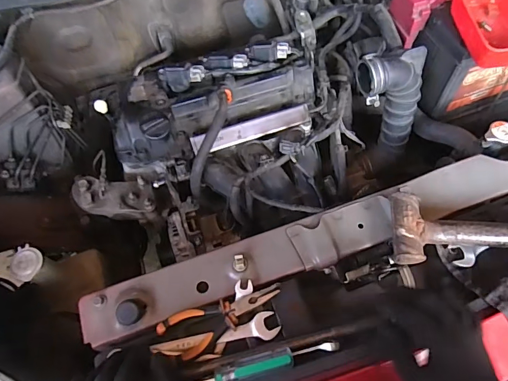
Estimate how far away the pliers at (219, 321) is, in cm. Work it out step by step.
Edges: (151, 345), (273, 310)
Physical size across the line of sight ≈ 15.5 cm
Size in pixels = √((273 − 151)² + (345 − 310)²) = 127 px
Focal length ≈ 400 px
Distance = focal length × physical size ÷ size in pixels = 400 × 15.5 ÷ 127 = 48.8 cm
